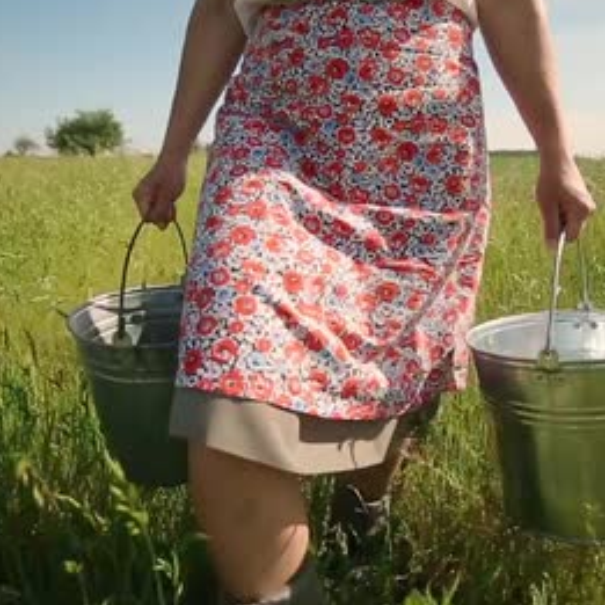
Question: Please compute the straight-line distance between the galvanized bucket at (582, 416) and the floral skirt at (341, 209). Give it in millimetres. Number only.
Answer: 400

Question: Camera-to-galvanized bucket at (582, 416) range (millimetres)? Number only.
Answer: 1059

